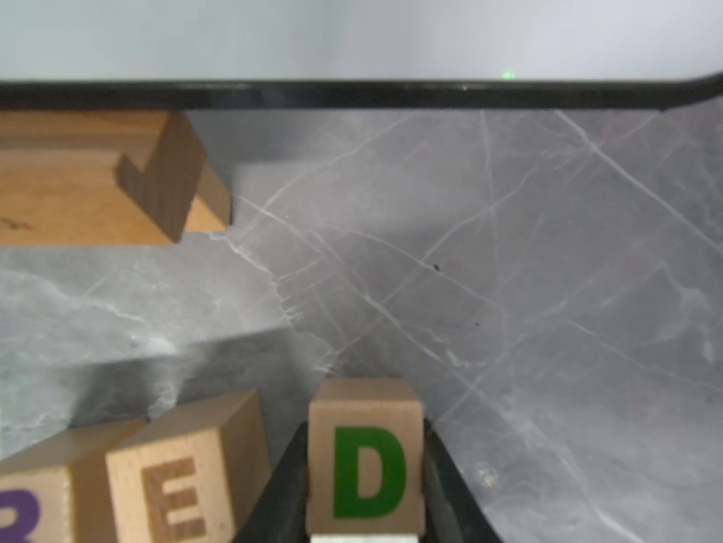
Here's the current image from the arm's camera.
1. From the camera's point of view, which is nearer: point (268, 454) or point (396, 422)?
point (396, 422)
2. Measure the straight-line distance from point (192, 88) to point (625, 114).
0.144m
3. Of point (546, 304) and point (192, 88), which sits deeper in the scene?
point (546, 304)
